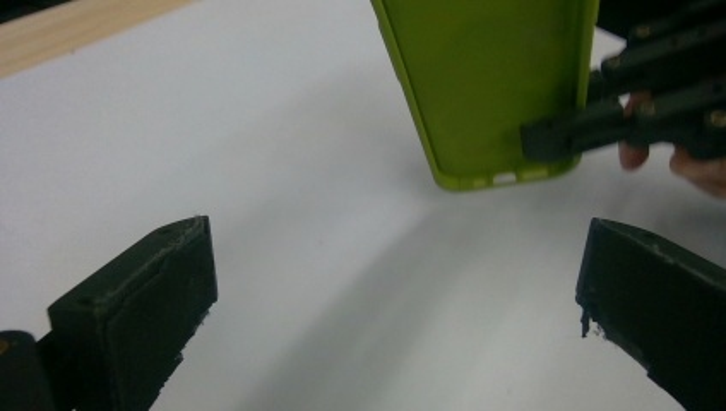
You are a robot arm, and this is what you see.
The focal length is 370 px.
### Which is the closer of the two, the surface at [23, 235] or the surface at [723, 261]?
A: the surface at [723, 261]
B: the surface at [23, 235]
B

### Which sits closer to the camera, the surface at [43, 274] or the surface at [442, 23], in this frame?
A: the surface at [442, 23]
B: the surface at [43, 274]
A

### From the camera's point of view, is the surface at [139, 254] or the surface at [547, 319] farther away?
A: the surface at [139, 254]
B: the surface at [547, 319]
B

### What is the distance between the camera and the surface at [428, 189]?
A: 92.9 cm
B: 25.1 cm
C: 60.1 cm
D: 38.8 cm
B

